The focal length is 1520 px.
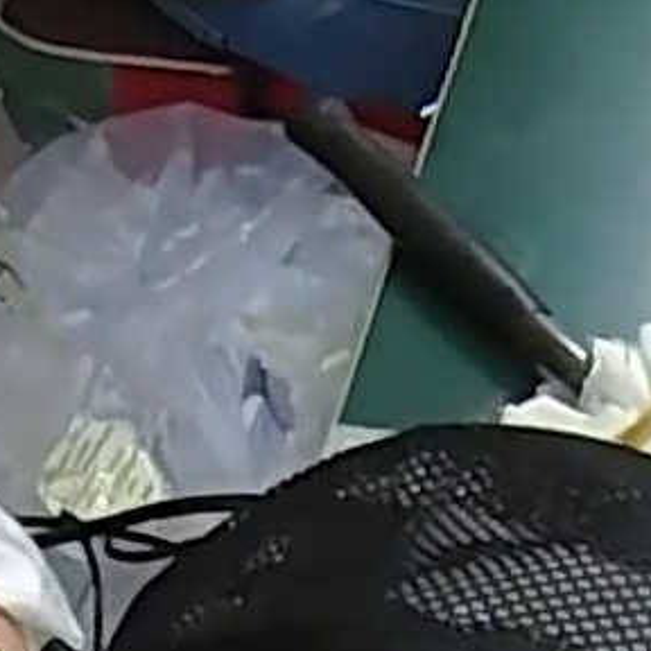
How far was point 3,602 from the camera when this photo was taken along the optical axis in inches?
13.28

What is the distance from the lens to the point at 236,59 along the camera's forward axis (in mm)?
958

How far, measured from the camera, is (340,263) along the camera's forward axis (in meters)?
0.91

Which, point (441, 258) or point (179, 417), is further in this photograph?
point (179, 417)

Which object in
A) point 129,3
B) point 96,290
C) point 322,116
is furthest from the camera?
point 129,3

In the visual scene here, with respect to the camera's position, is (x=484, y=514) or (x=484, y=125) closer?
(x=484, y=514)

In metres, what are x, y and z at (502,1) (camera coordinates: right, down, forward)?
(0.070, -0.128, 0.602)

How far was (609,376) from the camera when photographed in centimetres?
44.2

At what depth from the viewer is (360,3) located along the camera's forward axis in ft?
2.90

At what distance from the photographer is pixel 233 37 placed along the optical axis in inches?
36.50

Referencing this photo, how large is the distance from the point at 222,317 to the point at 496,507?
0.43 m

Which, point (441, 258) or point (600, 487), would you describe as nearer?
point (600, 487)

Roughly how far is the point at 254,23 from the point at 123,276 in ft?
0.57

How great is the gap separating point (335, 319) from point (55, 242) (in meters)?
0.16

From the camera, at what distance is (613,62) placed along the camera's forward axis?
1.887ft

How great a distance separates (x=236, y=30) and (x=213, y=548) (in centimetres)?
53.8

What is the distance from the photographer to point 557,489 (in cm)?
40.9

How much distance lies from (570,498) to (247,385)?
0.45m

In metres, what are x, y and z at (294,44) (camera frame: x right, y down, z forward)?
(-0.017, -0.166, 0.908)

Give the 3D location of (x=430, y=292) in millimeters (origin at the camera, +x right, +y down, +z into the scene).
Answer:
(35, -11, 501)

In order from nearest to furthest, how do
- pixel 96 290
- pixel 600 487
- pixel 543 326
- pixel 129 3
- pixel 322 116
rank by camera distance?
pixel 600 487
pixel 543 326
pixel 322 116
pixel 96 290
pixel 129 3

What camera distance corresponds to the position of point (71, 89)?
1580 millimetres

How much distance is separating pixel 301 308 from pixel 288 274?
3.0 centimetres
